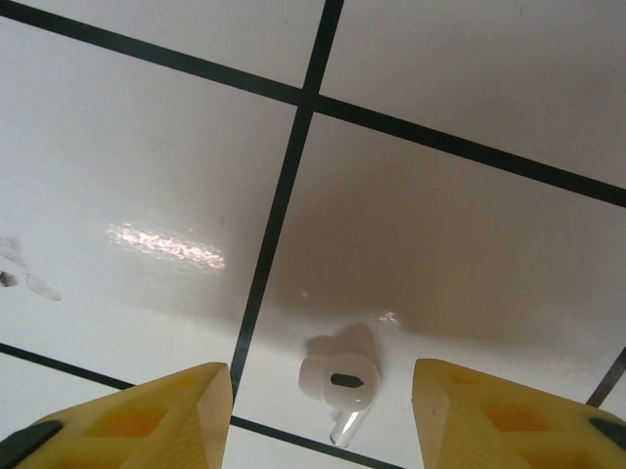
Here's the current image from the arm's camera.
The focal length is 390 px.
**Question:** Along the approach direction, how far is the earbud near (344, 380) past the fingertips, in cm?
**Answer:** 0.6 cm

